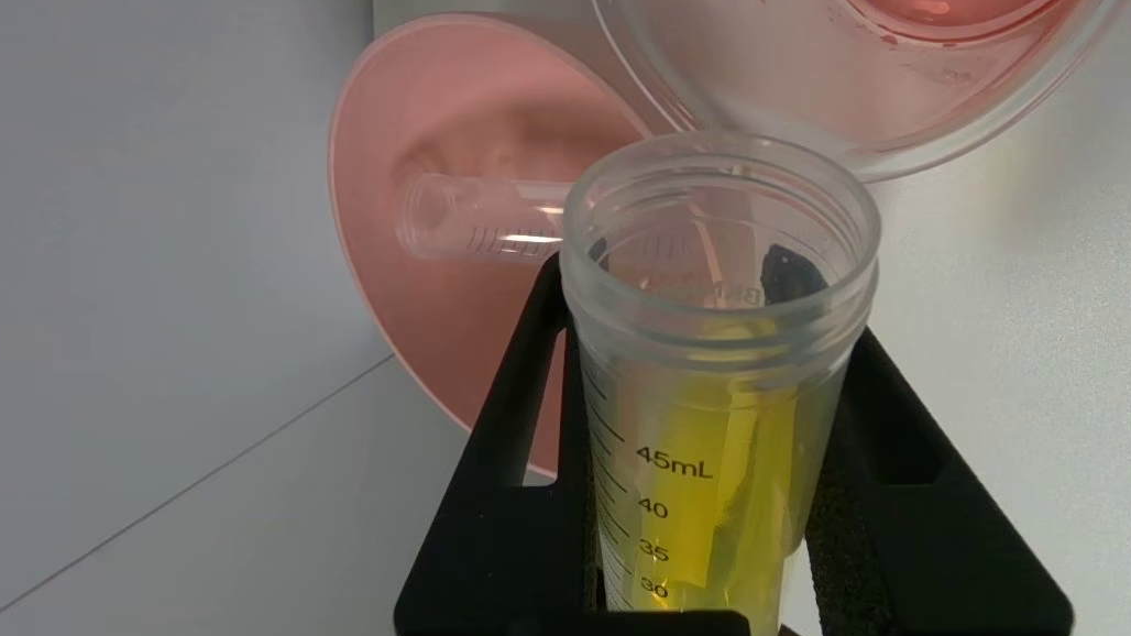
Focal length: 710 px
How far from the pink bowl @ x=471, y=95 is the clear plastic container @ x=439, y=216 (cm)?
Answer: ~4.4 cm
